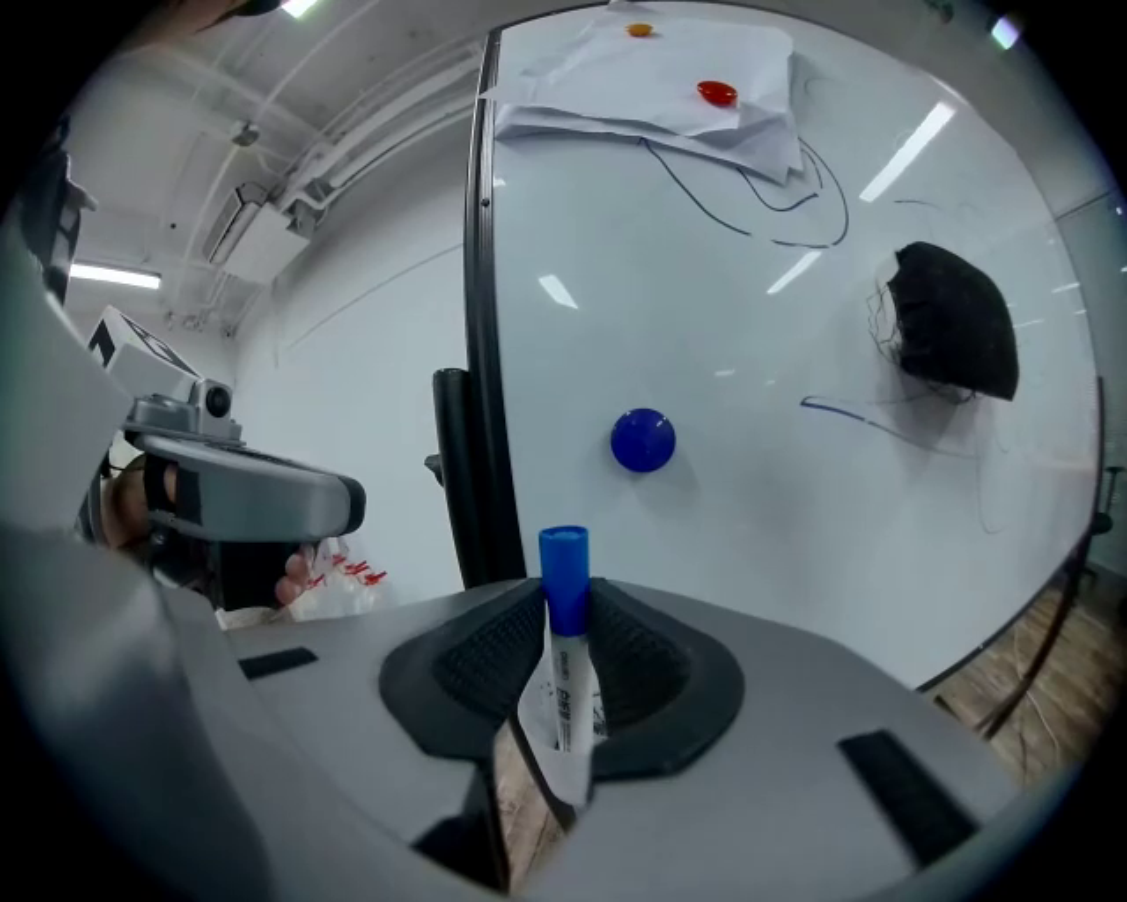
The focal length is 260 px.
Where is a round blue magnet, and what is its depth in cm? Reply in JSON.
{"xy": [643, 443], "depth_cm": 11.7}
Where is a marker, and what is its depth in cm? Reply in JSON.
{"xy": [564, 679], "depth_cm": 9.3}
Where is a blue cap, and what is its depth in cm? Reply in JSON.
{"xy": [564, 569], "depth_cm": 9.8}
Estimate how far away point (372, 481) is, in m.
1.348
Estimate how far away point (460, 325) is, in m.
1.165
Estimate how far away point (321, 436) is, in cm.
150.9
